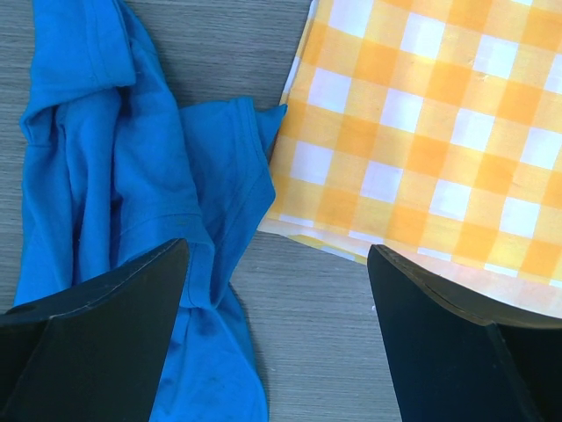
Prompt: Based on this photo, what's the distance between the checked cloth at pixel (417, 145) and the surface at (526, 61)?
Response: 0.092 m

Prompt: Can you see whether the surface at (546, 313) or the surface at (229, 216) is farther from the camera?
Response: The surface at (546, 313)

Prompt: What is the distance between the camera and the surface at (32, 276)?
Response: 0.186 m

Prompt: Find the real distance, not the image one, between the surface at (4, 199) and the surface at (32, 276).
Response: 0.095 m

